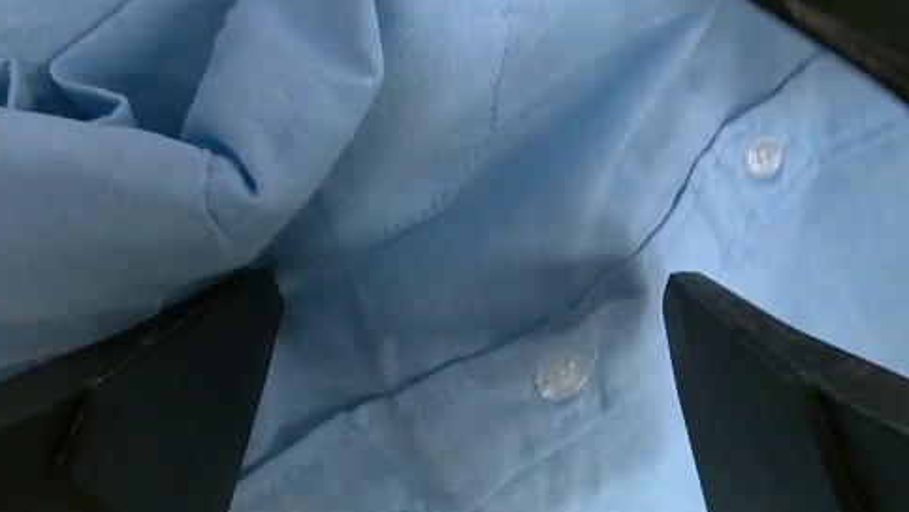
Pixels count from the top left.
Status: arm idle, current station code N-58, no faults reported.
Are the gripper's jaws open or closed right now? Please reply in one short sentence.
The gripper is open.
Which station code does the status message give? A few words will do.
Station code N-58
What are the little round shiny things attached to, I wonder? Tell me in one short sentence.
The clear buttons are on the blue shirt.
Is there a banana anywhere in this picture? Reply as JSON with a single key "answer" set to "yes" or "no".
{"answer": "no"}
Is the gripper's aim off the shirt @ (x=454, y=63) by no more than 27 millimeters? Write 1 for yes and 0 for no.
0
